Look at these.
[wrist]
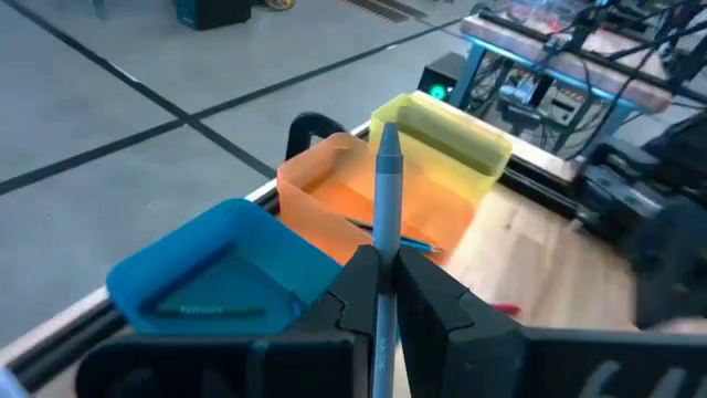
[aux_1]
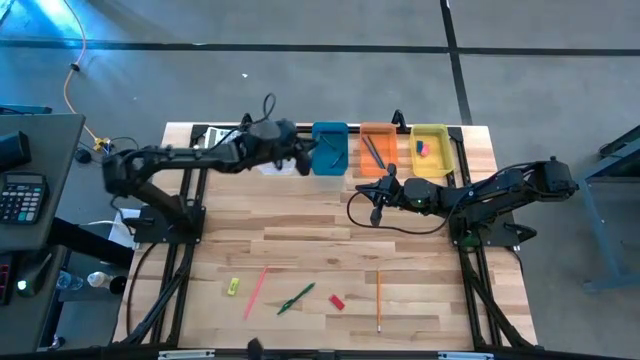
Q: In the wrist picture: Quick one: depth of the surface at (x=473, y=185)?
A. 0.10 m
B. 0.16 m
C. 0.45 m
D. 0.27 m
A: C. 0.45 m
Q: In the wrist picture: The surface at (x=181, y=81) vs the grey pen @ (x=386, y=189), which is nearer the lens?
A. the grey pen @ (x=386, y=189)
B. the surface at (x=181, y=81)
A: A. the grey pen @ (x=386, y=189)
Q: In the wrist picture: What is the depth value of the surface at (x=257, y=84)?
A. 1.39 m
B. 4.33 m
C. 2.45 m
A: C. 2.45 m
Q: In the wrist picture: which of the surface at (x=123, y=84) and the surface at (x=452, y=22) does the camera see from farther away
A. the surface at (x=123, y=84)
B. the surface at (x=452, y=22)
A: B. the surface at (x=452, y=22)
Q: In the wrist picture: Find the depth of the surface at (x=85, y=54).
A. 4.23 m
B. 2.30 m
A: B. 2.30 m
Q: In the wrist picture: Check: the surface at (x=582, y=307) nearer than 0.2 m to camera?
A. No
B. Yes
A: A. No
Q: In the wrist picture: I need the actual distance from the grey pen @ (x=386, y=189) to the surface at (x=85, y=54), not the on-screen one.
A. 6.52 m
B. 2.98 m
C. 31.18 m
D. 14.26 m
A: B. 2.98 m
